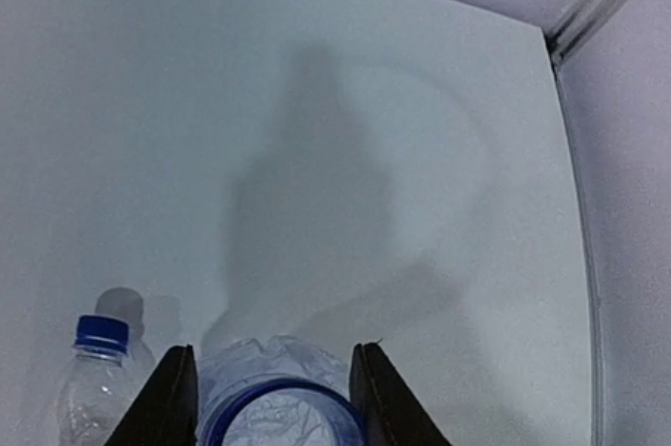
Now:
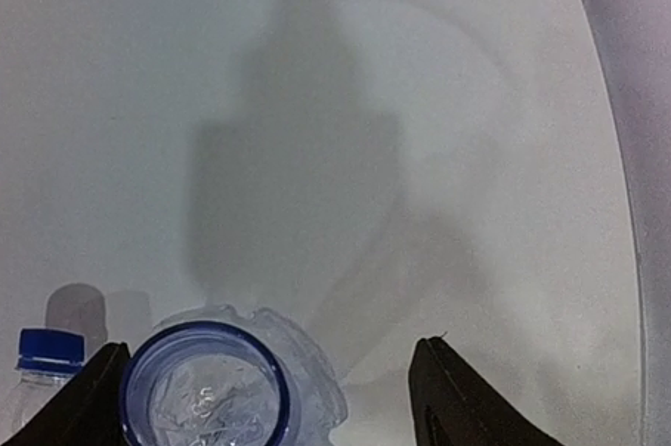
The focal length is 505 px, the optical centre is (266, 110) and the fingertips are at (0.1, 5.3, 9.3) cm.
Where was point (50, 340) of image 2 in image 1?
[103, 325]
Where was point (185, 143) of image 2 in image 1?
[217, 185]
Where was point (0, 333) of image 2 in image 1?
[57, 322]
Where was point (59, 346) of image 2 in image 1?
[110, 329]
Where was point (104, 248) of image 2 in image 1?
[145, 262]
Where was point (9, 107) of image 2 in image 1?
[68, 143]
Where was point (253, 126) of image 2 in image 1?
[274, 176]
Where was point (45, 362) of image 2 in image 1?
[98, 340]
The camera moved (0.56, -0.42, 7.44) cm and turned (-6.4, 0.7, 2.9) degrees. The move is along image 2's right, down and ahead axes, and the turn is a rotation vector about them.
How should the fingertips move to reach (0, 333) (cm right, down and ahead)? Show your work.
Match in image 1: (57, 322)
Lens distortion: too large to triangulate
Depth ≈ 21.1 cm
Right of the camera ≈ -13.3 cm
Down from the camera ≈ 11.1 cm
Offset = (right, down, depth) − fingertips = (-13.3, 11.1, 21.1) − (0.1, 5.3, 9.3) = (-13.4, 5.8, 11.8) cm
Is that point where the fingertips would close? no
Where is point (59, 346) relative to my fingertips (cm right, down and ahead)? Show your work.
Match in image 1: (110, 329)
Lens distortion: noticeable, but triangulation still works here
Without the rotation = (110, 329) rotated by (6.4, -0.7, -2.9) degrees = (119, 273)
Parallax in y = 273 − 346 = -73 px
Pixels from centre = 273 − 110 = 163 px
Depth = (focal length × move down − pixels from centre × move ahead) / parallax = (505 × (-0.42) − 163 × 7.44) / (-73) = (-212.1 − 1212.72) / (-73) = -1424.82 / (-73) = 19.5 cm
Right of the camera ≈ -9.2 cm
Down from the camera ≈ 10.5 cm
Offset = (right, down, depth) − fingertips = (-9.2, 10.5, 19.5) − (0.1, 5.3, 9.3) = (-9.3, 5.2, 10.2) cm
Is that point where the fingertips would close? no
